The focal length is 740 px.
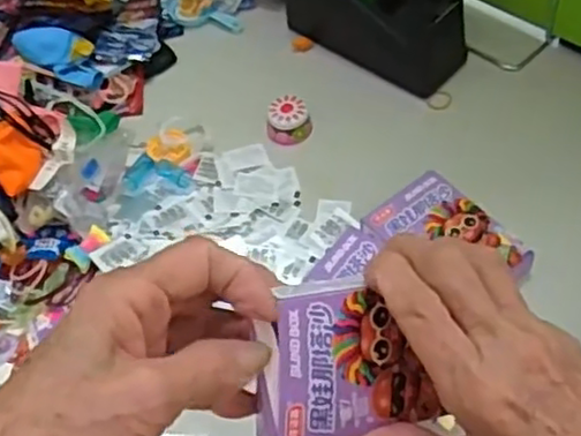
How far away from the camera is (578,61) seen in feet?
1.968

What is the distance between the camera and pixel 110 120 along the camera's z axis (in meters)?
0.581

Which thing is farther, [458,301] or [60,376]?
[458,301]

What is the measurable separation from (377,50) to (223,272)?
1.209 feet

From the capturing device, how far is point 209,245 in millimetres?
288

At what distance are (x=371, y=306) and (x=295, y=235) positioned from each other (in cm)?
20.6

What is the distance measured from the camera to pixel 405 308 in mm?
295

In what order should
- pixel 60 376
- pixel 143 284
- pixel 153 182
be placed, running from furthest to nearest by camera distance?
pixel 153 182 → pixel 143 284 → pixel 60 376

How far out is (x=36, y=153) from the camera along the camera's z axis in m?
0.513

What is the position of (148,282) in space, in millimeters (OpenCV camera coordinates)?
(-52, 23, 271)

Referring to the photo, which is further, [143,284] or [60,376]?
[143,284]

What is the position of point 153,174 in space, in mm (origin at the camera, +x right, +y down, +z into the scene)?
(-103, -33, 557)

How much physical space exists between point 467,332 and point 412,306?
2.3 cm

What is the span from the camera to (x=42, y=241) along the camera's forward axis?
51.5 cm

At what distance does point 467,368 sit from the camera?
27.6cm

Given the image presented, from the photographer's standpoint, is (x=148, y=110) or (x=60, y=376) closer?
(x=60, y=376)

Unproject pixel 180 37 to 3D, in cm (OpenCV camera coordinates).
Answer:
(-9.8, -16.0, 64.8)

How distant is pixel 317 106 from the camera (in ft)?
1.953

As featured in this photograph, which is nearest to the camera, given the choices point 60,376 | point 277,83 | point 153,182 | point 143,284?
point 60,376

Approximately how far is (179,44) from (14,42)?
13.8 cm

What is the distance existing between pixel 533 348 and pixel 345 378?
0.078 meters

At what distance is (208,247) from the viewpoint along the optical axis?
0.943 feet

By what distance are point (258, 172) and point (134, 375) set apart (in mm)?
317
